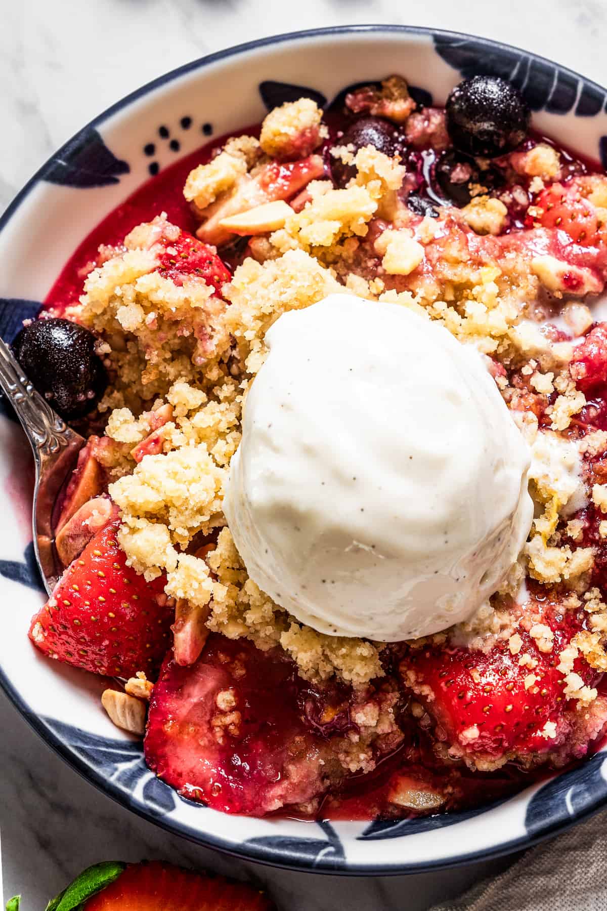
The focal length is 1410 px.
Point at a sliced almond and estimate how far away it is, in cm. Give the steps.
Position in the image: (258, 218)
Edge pixels: (220, 227), (292, 209)
Apparent size = √((292 − 220)² + (227 − 209)²) = 74 px
Actual size ≈ 1.3 cm
Distance = focal length × actual size ÷ apparent size = 1410 × 1.3 ÷ 74 = 24.8 cm
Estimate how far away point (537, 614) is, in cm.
23.0
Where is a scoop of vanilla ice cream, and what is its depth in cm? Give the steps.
Position in the image: (377, 472)
Edge pixels: (339, 294), (409, 636)
Apparent size = √((409 − 339)² + (636 − 294)²) = 349 px
Actual size ≈ 5.3 cm
Distance = focal length × actual size ÷ apparent size = 1410 × 5.3 ÷ 349 = 21.4 cm
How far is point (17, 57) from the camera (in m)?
0.273
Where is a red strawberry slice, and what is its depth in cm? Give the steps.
Position in the image: (496, 693)
Edge pixels: (420, 701), (591, 684)
Apparent size = √((591 − 420)² + (701 − 684)²) = 172 px
Actual size ≈ 2.8 cm
Distance = focal length × actual size ÷ apparent size = 1410 × 2.8 ÷ 172 = 23.0 cm
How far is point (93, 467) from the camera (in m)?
0.243
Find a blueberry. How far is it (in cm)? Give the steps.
Position in the image: (62, 364)
Edge pixels: (32, 323), (92, 408)
Apparent size = √((92 − 32)² + (408 − 323)²) = 104 px
Actual size ≈ 1.8 cm
Distance = focal length × actual size ÷ apparent size = 1410 × 1.8 ÷ 104 = 24.4 cm
